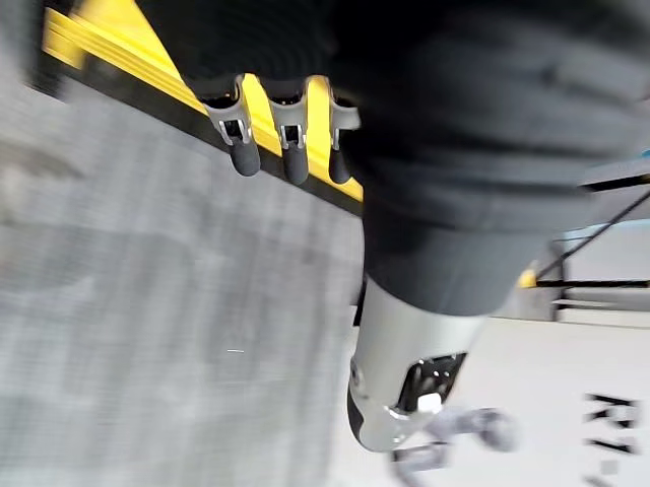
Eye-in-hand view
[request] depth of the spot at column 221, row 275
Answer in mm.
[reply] 606 millimetres
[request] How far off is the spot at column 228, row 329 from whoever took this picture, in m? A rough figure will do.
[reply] 0.60 metres
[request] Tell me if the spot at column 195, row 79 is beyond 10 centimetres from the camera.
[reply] no
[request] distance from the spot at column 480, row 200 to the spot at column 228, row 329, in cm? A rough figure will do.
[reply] 62 centimetres
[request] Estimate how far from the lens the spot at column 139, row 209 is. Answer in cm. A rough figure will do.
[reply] 52 centimetres
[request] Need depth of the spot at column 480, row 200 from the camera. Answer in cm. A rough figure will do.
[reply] 6 centimetres
